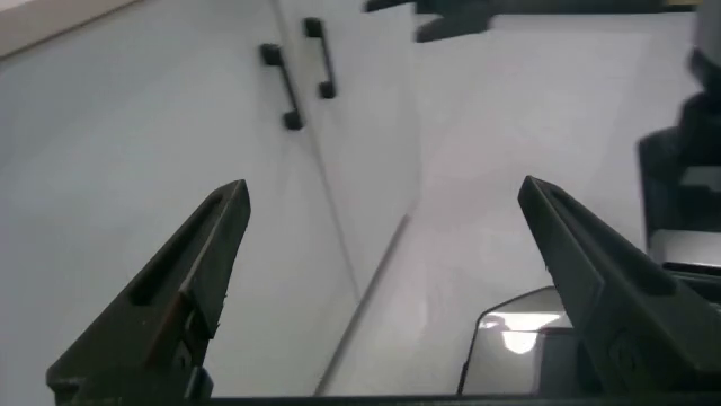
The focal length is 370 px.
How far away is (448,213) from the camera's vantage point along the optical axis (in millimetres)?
1039

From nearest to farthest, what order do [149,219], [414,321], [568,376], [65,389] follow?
[65,389] → [149,219] → [568,376] → [414,321]

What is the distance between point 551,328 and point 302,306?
42.5cm

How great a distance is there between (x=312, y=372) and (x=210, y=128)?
497 mm

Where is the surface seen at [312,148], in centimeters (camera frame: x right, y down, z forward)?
(-6.0, -8.3, 50.5)

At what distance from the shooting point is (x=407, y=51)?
0.748 m

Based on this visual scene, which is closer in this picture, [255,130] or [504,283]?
[255,130]

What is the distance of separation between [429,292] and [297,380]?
1.330 feet

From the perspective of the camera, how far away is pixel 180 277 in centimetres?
8.4

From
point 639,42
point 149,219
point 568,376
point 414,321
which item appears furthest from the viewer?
point 639,42

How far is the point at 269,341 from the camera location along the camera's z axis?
508 mm

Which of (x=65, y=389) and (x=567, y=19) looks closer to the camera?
(x=65, y=389)

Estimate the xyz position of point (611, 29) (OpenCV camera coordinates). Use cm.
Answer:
(111.1, -77.6, 156.7)

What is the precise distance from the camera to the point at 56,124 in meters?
0.226

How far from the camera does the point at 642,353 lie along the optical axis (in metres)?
0.073

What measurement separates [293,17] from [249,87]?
109 millimetres

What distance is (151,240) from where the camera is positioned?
1.005ft

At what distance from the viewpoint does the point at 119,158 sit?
0.267 meters

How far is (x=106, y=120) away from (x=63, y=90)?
3.1 cm

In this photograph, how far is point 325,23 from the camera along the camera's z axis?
0.472 m

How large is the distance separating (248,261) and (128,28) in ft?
0.850

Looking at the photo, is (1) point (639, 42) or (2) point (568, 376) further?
(1) point (639, 42)

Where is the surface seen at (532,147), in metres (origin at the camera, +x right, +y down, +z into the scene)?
(0.557, -0.194, 1.149)
